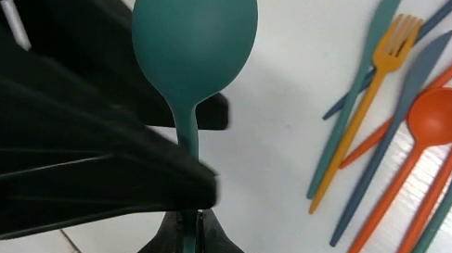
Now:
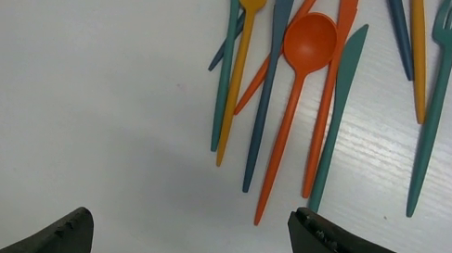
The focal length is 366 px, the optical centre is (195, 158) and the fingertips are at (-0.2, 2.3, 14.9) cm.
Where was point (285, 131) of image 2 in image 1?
[390, 197]
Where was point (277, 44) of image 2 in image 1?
[402, 109]
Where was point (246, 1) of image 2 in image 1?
[379, 60]
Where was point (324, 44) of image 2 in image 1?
out of view
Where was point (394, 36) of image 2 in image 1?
out of view
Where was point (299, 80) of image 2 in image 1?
[417, 150]
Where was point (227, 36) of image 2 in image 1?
[351, 90]
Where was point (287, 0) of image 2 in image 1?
[424, 68]
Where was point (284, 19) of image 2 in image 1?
[417, 86]
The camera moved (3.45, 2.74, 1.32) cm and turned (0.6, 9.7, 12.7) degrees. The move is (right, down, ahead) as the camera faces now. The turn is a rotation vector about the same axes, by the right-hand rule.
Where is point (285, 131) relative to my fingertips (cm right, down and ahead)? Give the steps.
In image 1: (390, 197)
Lens distortion: small
Corrected for the turn = (390, 197) rotated by (-0.6, -9.7, -12.7) degrees = (321, 164)
Shift in x = 321 − 285 = 36 px
Pixels from centre = 321 − 195 = 126 px
Depth = (focal length × move right − pixels from centre × move ahead) ÷ shift = (366 × 3.45 − 126 × 1.32) ÷ 36 = (1262.7 − 166.32) ÷ 36 = 1096.38 ÷ 36 = 30.5 cm
Right of the camera = (x − centre x) × depth ÷ focal length = (285 − 195) × 30.5 ÷ 366 = 7.5 cm
Down from the camera = (y − centre y) × depth ÷ focal length = (131 − 158) × 30.5 ÷ 366 = -2.2 cm
Offset = (right, down, depth) − fingertips = (7.5, -2.2, 30.5) − (-0.2, 2.3, 14.9) = (7.7, -4.5, 15.6) cm
Between the fingers? no
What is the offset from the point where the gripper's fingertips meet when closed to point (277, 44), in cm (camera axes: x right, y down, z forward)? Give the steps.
In image 1: (402, 109)
Lens distortion: small
Corrected for the turn = (402, 109) rotated by (-0.6, -9.7, -12.7) degrees = (313, 82)
Shift in y = 82 − 44 = 38 px
Pixels from centre = 82 − 158 = -76 px
Depth = (focal length × move down − pixels from centre × move ahead) ÷ shift = (366 × 2.74 − (-76) × 1.32) ÷ 38 = (1002.84 − (-100.32)) ÷ 38 = 1103.16 ÷ 38 = 29.0 cm
Right of the camera = (x − centre x) × depth ÷ focal length = (277 − 195) × 29.0 ÷ 366 = 6.5 cm
Down from the camera = (y − centre y) × depth ÷ focal length = (44 − 158) × 29.0 ÷ 366 = -9.0 cm
Offset = (right, down, depth) − fingertips = (6.5, -9.0, 29.0) − (-0.2, 2.3, 14.9) = (6.7, -11.3, 14.1) cm
Between the fingers? no
